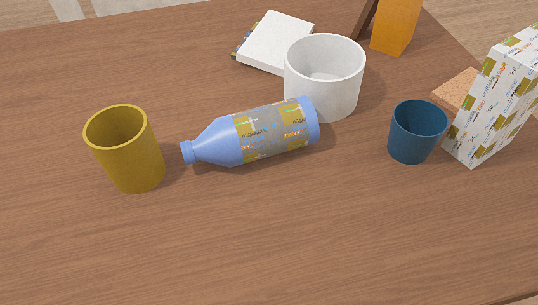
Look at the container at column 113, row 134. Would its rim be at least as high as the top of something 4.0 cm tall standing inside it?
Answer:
yes
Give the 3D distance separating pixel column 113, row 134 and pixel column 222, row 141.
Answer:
about 14.2 cm
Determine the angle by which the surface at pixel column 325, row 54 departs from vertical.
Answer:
about 0 degrees
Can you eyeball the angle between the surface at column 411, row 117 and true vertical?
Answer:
about 5 degrees
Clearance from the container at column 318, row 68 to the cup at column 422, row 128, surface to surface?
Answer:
about 6.4 cm
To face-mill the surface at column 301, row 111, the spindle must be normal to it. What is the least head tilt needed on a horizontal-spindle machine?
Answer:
about 70 degrees
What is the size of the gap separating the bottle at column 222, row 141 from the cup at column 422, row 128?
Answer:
about 9.0 cm
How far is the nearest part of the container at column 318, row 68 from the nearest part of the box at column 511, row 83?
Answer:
about 12.9 cm
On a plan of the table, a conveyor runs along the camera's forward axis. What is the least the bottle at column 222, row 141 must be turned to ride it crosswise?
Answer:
about 19 degrees
